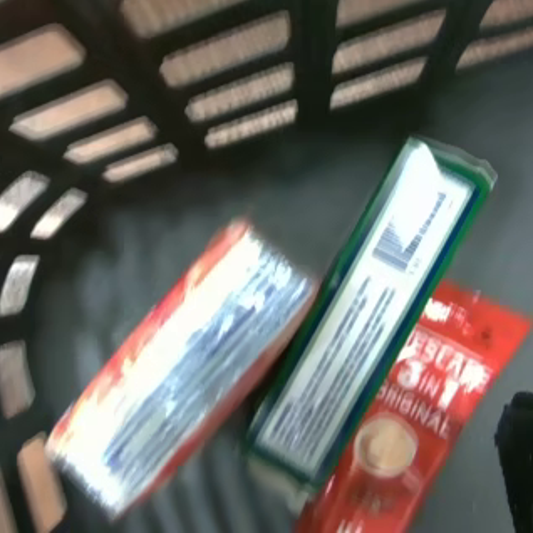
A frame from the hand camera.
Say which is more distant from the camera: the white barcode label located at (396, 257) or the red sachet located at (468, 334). red sachet
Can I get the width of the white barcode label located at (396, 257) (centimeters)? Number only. 1.7
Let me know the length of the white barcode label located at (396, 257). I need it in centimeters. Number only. 8.3
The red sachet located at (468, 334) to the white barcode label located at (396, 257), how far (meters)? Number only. 0.043
